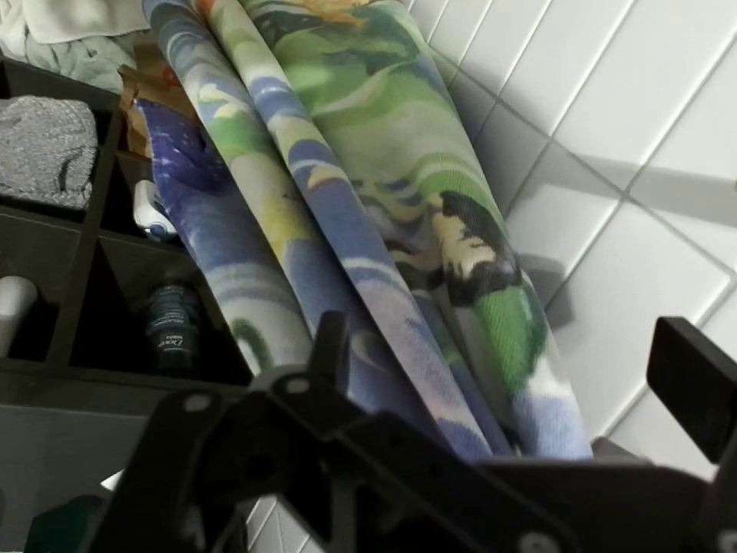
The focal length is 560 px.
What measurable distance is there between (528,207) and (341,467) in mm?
281

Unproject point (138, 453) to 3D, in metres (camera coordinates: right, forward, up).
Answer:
(-0.038, 0.096, -0.029)

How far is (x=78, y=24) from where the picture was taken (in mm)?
1067

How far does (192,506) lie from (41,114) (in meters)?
0.920

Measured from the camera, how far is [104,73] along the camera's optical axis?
1.120 metres

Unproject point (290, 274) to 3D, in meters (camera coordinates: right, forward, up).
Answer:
(-0.041, 0.301, 0.001)

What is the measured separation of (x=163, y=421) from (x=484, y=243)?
0.651ft

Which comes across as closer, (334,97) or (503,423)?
(503,423)

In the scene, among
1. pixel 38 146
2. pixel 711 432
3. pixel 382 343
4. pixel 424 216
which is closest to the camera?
pixel 711 432

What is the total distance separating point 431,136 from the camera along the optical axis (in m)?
0.343

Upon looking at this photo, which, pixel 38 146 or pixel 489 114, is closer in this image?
pixel 489 114

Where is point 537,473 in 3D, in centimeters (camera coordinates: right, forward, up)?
(2.8, 9.1, -3.2)

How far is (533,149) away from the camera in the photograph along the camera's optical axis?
1.153 feet

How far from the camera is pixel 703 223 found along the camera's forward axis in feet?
0.782

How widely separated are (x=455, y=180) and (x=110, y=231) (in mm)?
671

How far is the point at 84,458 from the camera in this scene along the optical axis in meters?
0.535

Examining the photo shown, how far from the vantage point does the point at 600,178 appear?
29.6 cm

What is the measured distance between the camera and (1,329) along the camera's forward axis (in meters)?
0.651

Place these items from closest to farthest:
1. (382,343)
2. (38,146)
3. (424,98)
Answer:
1. (382,343)
2. (424,98)
3. (38,146)

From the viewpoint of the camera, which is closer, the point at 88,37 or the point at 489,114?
the point at 489,114

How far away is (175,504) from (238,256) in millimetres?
252

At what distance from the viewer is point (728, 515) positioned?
0.232 feet

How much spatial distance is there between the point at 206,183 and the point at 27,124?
0.613 meters
